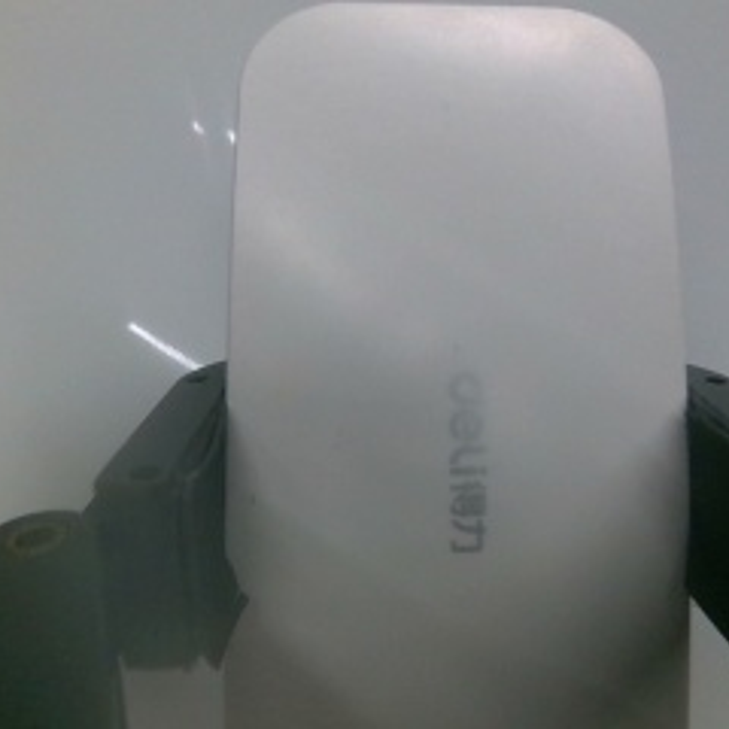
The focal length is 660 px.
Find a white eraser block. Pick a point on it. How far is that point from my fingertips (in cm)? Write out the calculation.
Where the fingertips would meet: at (439, 402), depth: about 11.2 cm
White eraser block: at (457, 466), depth: about 8.2 cm
Ahead = object depth - fingertip depth = 8.2 - 11.2 = -3.0 cm
Right of the fingertips: about 0.0 cm
Down from the fingertips: about 0.6 cm
Straight-line distance = sqrt(ahead^2 + right^2 + down^2) = sqrt((-3.0)^2 + 0.0^2 + 0.6^2) = 3.1 cm
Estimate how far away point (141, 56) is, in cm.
17.2
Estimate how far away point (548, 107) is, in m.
0.090
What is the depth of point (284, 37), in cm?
9.1
